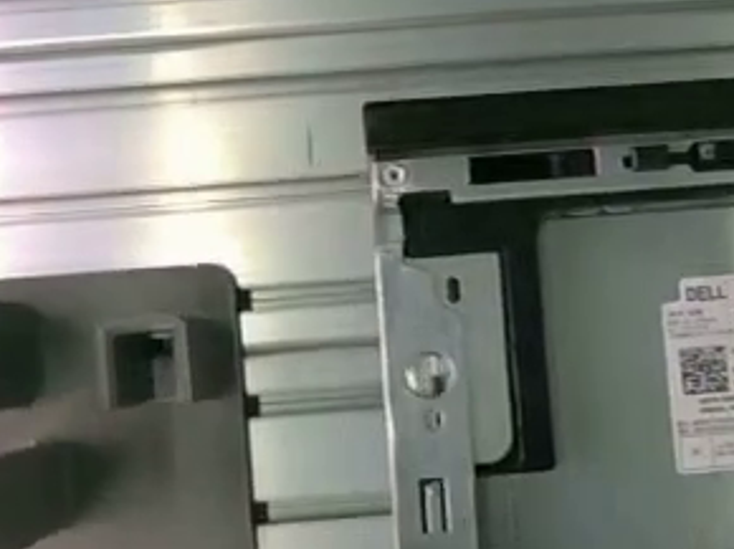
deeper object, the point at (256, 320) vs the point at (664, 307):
point at (256, 320)
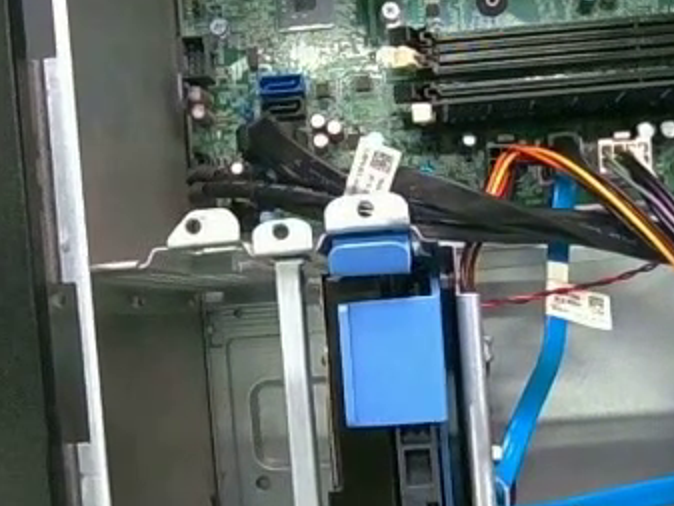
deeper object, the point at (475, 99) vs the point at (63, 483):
point at (475, 99)
